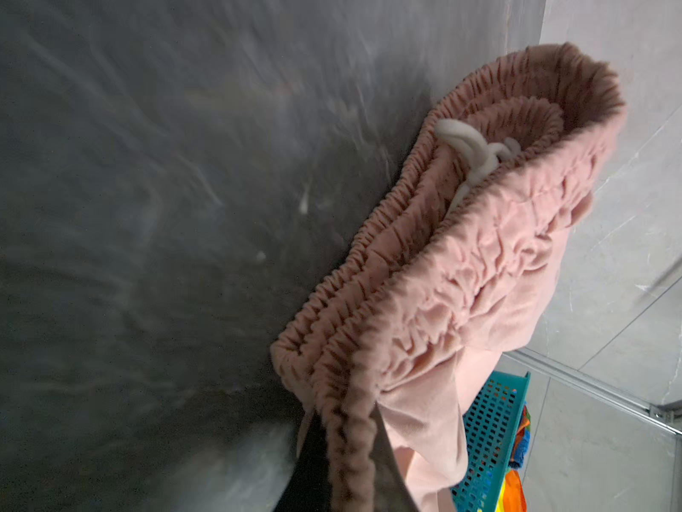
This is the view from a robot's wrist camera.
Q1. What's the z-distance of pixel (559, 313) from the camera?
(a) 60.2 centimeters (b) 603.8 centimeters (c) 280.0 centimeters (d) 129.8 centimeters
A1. (a) 60.2 centimeters

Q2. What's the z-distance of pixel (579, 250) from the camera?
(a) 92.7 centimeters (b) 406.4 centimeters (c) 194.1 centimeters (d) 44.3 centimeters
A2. (d) 44.3 centimeters

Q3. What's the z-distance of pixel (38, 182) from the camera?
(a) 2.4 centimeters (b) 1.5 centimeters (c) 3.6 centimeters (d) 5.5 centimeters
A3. (c) 3.6 centimeters

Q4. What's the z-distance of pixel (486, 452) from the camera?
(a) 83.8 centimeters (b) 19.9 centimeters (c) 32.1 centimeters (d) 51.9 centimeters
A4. (d) 51.9 centimeters

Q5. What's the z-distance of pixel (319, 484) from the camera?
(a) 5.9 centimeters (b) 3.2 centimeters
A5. (a) 5.9 centimeters

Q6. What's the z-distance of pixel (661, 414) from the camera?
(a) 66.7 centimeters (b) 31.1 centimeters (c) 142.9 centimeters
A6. (a) 66.7 centimeters

